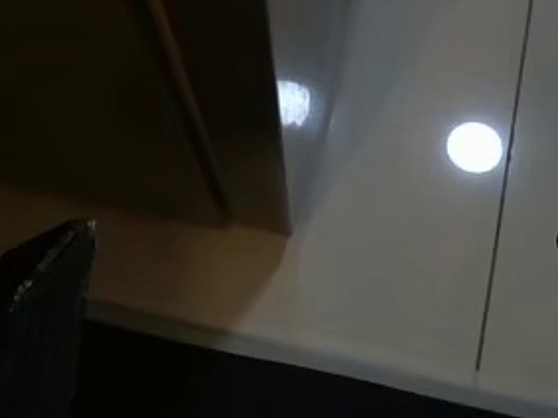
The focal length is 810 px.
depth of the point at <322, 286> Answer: 0.774 metres
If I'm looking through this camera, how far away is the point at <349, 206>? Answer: 0.798 metres
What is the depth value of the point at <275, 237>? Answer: 0.791 metres
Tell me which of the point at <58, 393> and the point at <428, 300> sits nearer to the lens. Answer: the point at <58, 393>
